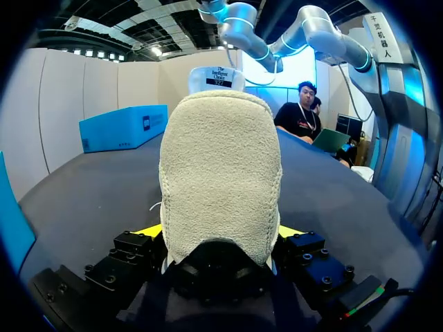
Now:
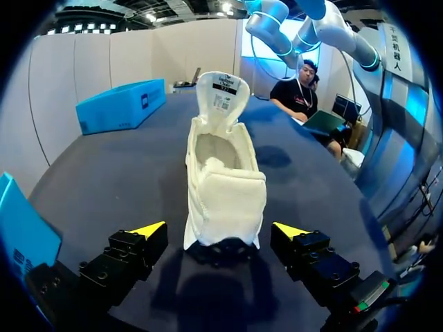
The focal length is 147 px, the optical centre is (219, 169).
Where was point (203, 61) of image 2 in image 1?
hidden
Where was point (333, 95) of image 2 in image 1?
[335, 116]
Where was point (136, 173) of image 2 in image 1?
[127, 186]
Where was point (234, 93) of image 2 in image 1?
[230, 85]
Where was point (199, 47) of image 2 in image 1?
hidden
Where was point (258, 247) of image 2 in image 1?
[275, 273]
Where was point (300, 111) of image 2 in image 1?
[305, 134]
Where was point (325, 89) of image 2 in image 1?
[327, 112]
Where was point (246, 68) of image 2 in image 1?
hidden
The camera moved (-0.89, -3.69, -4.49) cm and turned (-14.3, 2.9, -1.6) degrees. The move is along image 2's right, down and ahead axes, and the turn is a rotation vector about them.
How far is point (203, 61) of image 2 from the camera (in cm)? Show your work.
In image 1: hidden, so can't triangulate
Depth ≈ 185.0 cm
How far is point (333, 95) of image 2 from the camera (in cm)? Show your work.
In image 1: (335, 116)
Lens distortion: too large to triangulate
Depth ≈ 165.6 cm
